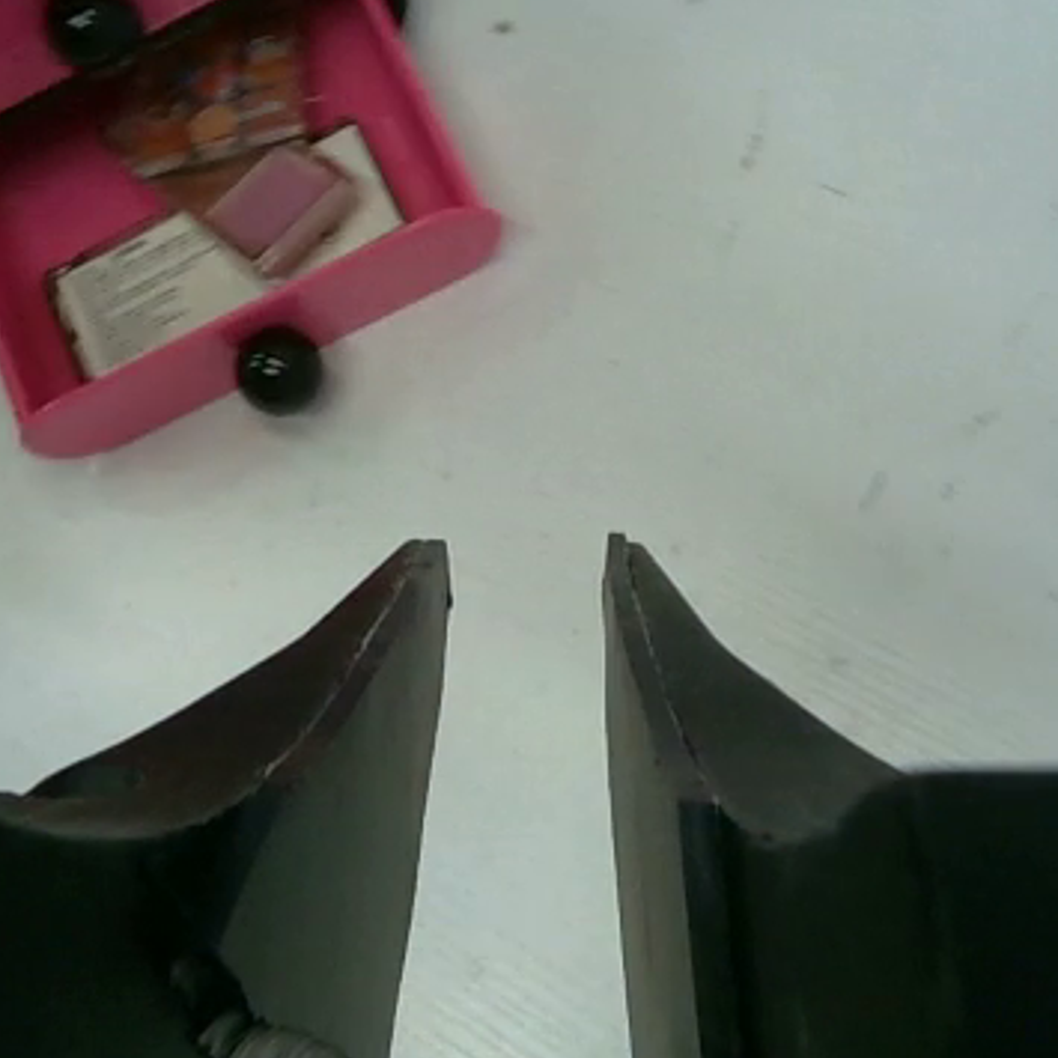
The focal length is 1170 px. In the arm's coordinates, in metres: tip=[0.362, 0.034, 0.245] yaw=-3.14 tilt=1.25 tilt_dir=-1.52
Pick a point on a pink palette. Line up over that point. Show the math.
Pink palette: at (290, 207)
Spot straight below the gripper: (650, 754)
Gap right in the picture ≈ -0.120 m
Gap up in the picture ≈ 0.179 m
Picture right, in the arm's axes = (cos(yaw), sin(yaw)) = (cos(-3.14), sin(-3.14)) = (-1.000, -0.002)
Picture up, in the arm's axes = (-sin(yaw), cos(yaw)) = (0.002, -1.000)
Move = gap right × picture right + gap up × picture up = -0.120 × (-1.000, -0.002) + 0.179 × (0.002, -1.000) = (0.120, -0.179) m
Target = tip + move = (0.362, 0.034) + (0.120, -0.179) = (0.482, -0.145) m
Length of the move = √(0.120² + (-0.179)²) = 0.216 m
Lined up before the move (within 0.02 m)? 0.216 ≥ 0.02, so no
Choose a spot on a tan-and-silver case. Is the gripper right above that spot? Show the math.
Tan-and-silver case: at (150, 290)
Spot straight below the gripper: (650, 754)
Gap right in the picture ≈ -0.175 m
Gap up in the picture ≈ 0.157 m
Picture right, in the arm's axes = (cos(yaw), sin(yaw)) = (cos(-3.14), sin(-3.14)) = (-1.000, -0.002)
Picture up, in the arm's axes = (-sin(yaw), cos(yaw)) = (0.002, -1.000)
Move = gap right × picture right + gap up × picture up = -0.175 × (-1.000, -0.002) + 0.157 × (0.002, -1.000) = (0.175, -0.157) m
Target = tip + move = (0.362, 0.034) + (0.175, -0.157) = (0.537, -0.123) m
Length of the move = √(0.175² + (-0.157)²) = 0.235 m
Lined up (within 0.02 m)? 0.235 ≥ 0.02, so no
